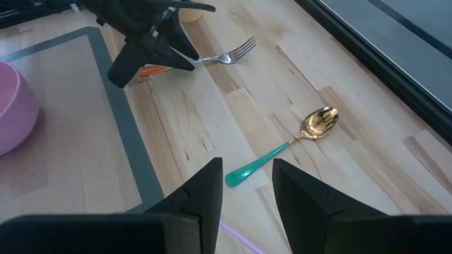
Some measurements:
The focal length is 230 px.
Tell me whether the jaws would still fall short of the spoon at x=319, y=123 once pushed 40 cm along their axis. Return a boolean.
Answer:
False
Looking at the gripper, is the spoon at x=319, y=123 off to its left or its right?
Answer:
Right.
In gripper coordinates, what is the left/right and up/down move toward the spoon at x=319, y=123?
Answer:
Right 11.0 cm and down 4.3 cm.
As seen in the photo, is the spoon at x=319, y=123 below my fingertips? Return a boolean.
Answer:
False.
